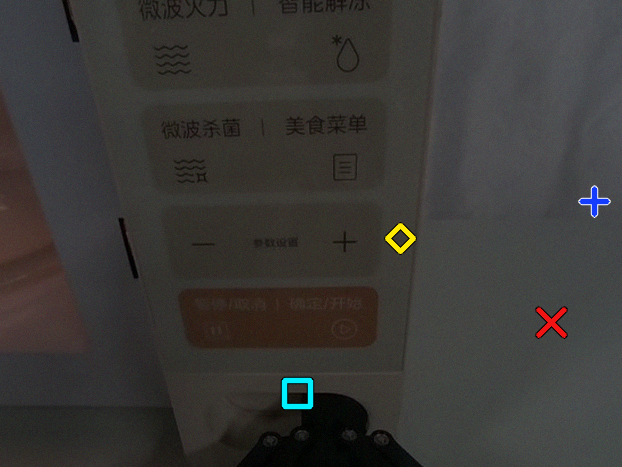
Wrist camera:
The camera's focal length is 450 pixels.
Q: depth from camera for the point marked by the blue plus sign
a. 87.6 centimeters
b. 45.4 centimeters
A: b
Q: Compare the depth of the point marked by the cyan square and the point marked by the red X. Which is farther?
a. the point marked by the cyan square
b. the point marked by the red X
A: b
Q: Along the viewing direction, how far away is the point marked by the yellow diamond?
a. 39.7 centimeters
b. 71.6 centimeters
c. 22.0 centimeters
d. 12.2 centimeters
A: d
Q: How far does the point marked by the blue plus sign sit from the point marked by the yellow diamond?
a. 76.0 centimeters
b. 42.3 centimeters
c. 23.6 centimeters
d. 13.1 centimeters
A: b
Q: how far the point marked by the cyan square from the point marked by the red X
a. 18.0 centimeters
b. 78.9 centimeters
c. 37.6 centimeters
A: a
